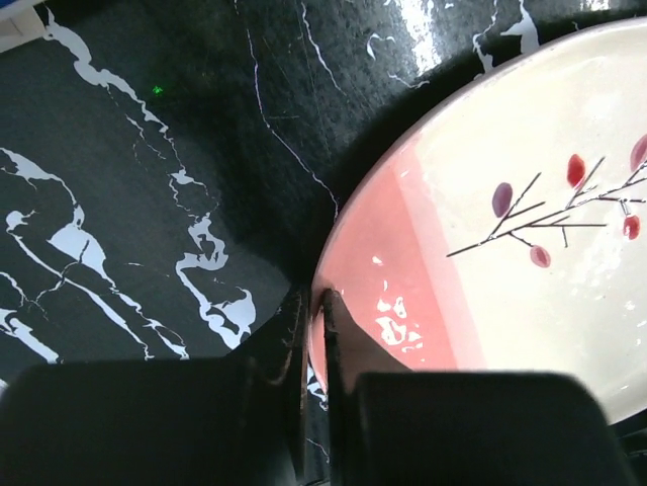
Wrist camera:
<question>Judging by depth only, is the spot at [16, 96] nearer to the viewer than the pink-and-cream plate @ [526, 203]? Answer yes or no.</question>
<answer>Yes.</answer>
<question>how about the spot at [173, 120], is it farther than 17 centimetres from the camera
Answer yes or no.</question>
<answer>No.</answer>
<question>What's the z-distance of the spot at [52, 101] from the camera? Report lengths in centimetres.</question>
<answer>Around 11.0 centimetres.</answer>
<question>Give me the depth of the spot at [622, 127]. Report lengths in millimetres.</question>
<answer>About 127 millimetres.</answer>
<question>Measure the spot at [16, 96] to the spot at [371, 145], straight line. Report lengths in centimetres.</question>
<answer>roughly 10.3 centimetres</answer>
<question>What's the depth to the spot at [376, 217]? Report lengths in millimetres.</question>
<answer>Maybe 132 millimetres.</answer>
